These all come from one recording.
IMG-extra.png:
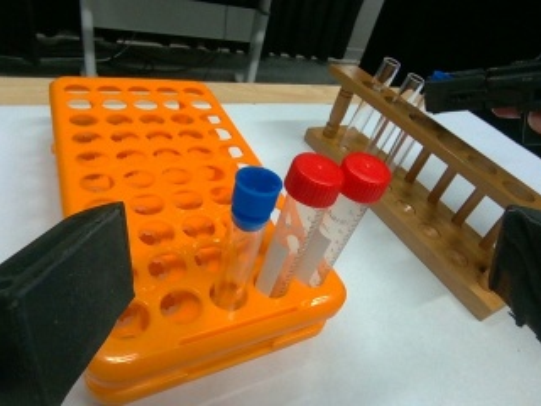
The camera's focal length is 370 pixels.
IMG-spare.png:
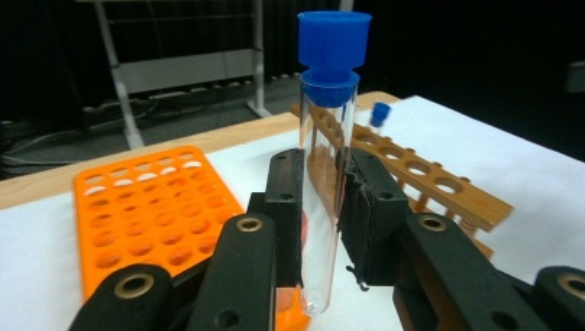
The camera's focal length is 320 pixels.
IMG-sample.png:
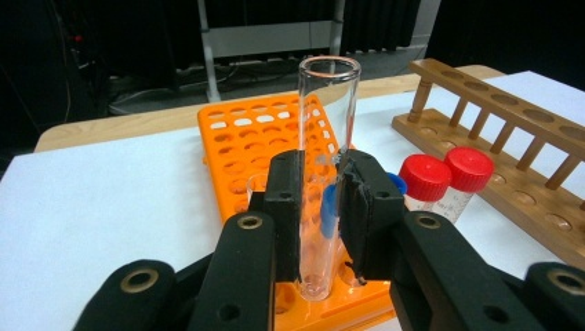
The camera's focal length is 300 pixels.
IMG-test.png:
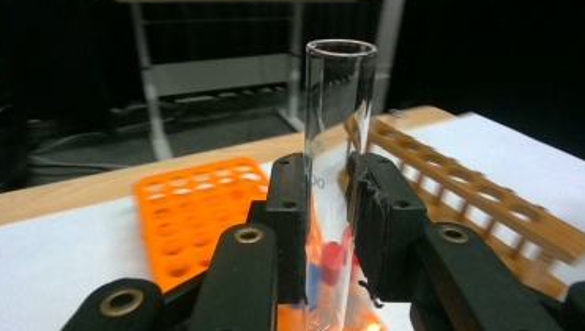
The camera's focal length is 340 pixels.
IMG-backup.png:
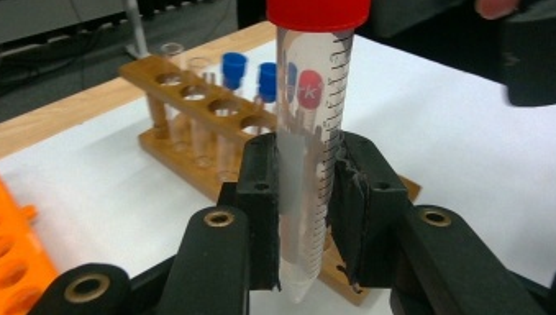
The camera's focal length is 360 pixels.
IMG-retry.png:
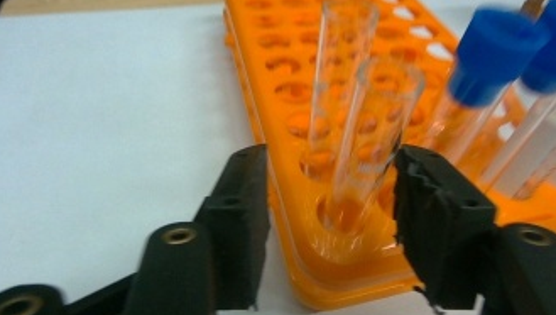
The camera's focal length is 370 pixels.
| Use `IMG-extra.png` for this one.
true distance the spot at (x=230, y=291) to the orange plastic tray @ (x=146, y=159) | 0.117 m. |
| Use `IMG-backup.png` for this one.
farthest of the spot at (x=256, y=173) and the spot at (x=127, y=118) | The spot at (x=127, y=118). |
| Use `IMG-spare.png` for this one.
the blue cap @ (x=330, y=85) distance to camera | 0.064 m. |
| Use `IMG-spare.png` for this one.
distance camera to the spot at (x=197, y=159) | 0.338 m. |
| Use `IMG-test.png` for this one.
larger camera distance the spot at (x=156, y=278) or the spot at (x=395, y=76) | The spot at (x=395, y=76). |
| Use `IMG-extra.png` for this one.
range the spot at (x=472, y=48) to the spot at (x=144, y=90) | 1.163 m. |
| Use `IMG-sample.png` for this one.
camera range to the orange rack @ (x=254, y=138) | 0.272 m. |
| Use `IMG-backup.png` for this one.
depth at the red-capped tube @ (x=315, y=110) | 0.072 m. |
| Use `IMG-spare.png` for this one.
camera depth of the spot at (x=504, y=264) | 0.298 m. |
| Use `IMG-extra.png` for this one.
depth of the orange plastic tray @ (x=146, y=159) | 0.234 m. |
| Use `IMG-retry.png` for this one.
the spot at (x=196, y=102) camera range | 0.237 m. |
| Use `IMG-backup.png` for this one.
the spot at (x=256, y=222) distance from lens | 0.077 m. |
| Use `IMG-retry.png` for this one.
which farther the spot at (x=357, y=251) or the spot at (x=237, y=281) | The spot at (x=357, y=251). |
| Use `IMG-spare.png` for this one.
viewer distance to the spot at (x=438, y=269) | 0.056 m. |
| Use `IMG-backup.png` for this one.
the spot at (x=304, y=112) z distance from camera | 0.073 m. |
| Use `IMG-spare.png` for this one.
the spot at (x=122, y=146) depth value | 1.630 m. |
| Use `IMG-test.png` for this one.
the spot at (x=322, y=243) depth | 0.086 m. |
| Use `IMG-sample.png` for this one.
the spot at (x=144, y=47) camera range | 1.531 m. |
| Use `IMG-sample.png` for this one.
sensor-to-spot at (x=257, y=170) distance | 0.236 m. |
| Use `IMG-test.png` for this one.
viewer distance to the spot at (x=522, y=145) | 0.545 m. |
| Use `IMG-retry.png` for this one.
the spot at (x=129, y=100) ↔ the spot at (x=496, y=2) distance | 0.357 m. |
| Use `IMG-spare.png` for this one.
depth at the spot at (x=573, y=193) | 0.397 m. |
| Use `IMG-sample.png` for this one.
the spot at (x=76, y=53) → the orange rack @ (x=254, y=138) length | 1.730 m. |
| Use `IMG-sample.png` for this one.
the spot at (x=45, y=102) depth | 1.144 m. |
